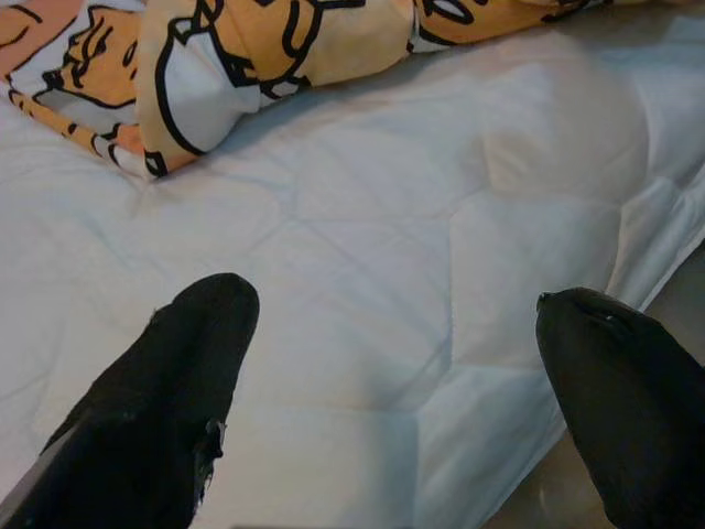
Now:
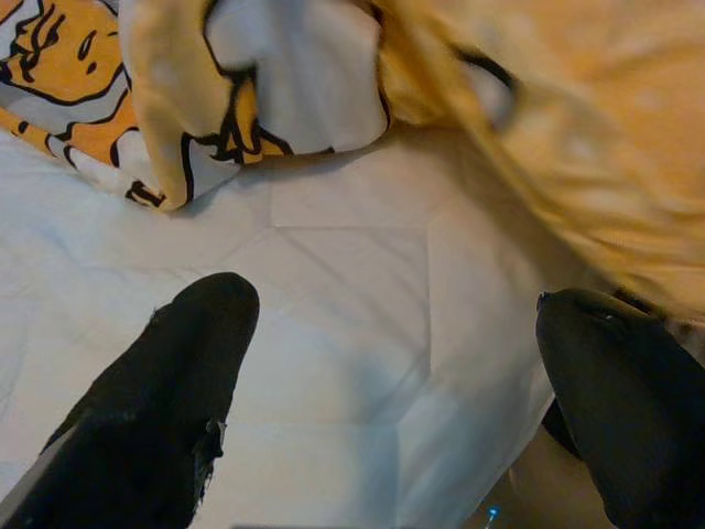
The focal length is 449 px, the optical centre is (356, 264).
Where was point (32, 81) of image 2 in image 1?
[82, 86]
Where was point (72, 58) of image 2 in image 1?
[117, 66]
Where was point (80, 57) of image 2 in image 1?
[125, 64]
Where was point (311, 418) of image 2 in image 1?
[330, 403]
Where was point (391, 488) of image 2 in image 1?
[410, 477]
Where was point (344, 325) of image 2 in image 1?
[365, 313]
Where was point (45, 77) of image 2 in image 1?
[93, 83]
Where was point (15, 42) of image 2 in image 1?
[68, 53]
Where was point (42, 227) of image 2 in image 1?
[85, 220]
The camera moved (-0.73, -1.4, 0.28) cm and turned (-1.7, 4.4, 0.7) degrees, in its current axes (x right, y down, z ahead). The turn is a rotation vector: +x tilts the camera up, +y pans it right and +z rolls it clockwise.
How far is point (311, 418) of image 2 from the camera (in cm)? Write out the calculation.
Match in image 1: (330, 403)
Lens distortion: small
Without the rotation = (330, 403) rotated by (1.7, -4.4, -0.7) degrees = (297, 390)
Parallax in y = 390 - 418 = -28 px
Pixels from centre = 390 - 264 = 126 px
Depth = (focal length · move down - pixels from centre · move ahead) / parallax = (449 · (-1.4) - 126 · 0.28) / (-28) = (-628.6 - 35.28) / (-28) = -663.88 / (-28) = 23.7 cm
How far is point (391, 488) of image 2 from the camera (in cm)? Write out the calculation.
Match in image 1: (410, 477)
Lens distortion: small
Without the rotation = (410, 477) rotated by (1.7, -4.4, -0.7) degrees = (377, 459)
Parallax in y = 459 - 488 = -29 px
Pixels from centre = 459 - 264 = 195 px
Depth = (focal length · move down - pixels from centre · move ahead) / parallax = (449 · (-1.4) - 195 · 0.28) / (-29) = (-628.6 - 54.6) / (-29) = -683.2 / (-29) = 23.6 cm
